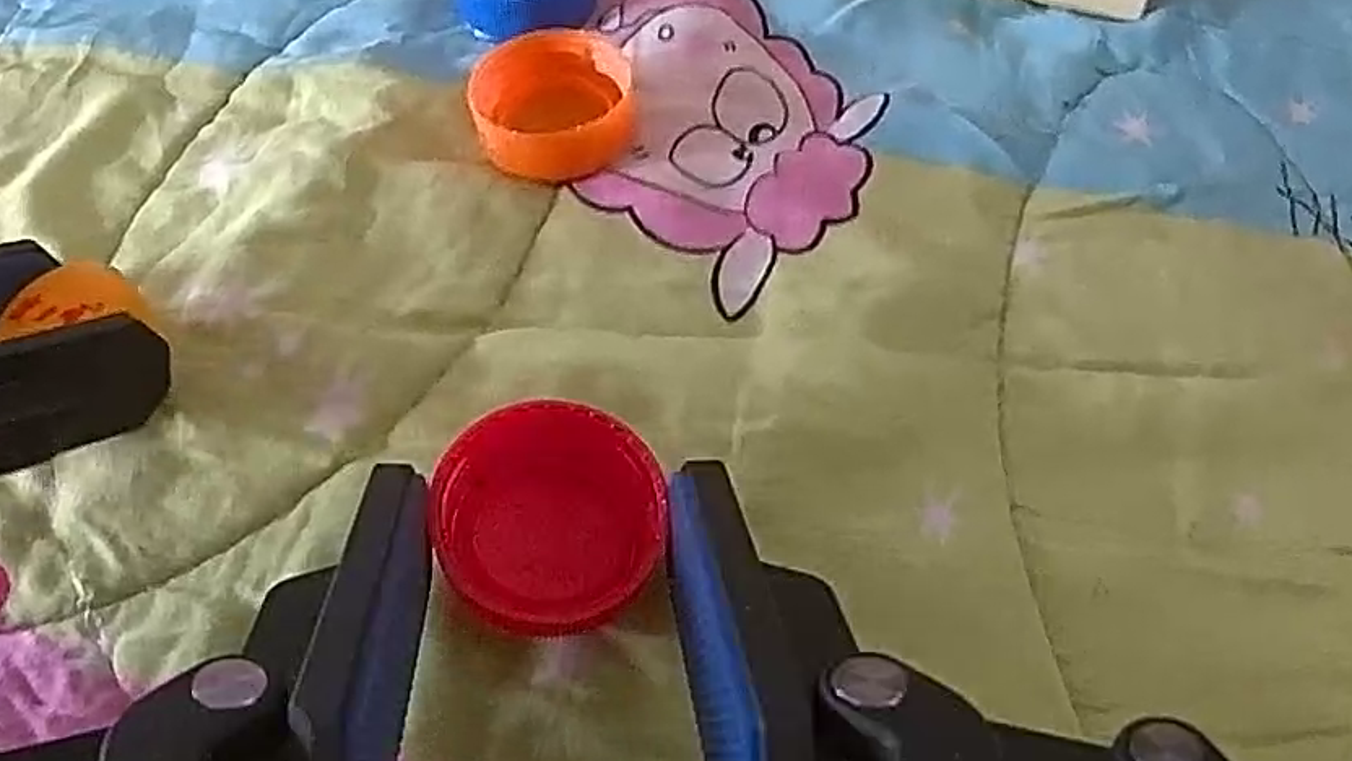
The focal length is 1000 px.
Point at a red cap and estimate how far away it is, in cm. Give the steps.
Position in the image: (546, 535)
Edge pixels: (548, 400), (548, 638)
Size in pixels = 638 - 400 = 238 px
True size ~ 3.1 cm
Depth = focal length * true size / size in pixels = 1000 * 3.1 / 238 = 13.0 cm
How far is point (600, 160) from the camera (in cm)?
18.0
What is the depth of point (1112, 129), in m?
0.179
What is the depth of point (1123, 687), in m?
0.109
